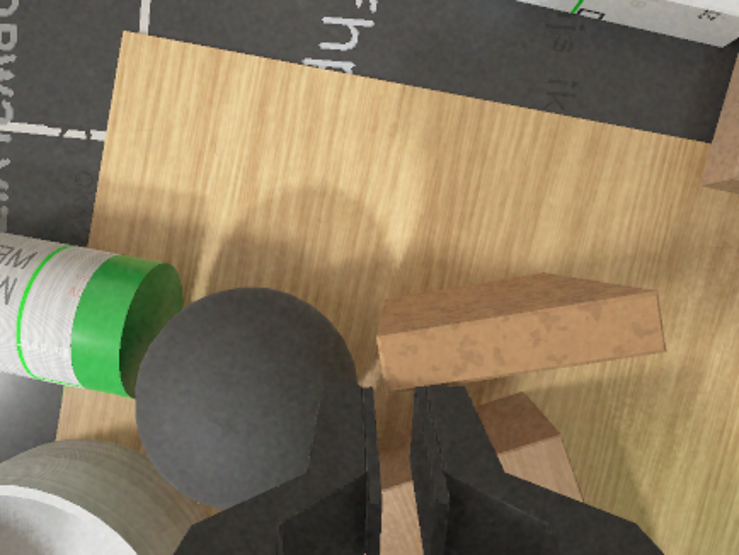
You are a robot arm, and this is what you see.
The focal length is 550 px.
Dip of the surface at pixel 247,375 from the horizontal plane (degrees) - 25 deg
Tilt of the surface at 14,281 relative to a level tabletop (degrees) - 29 deg
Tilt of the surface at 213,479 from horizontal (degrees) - 25 deg
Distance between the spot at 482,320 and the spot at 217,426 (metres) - 0.070 m
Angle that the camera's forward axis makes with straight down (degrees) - 4 deg
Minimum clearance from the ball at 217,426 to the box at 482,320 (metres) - 0.012 m
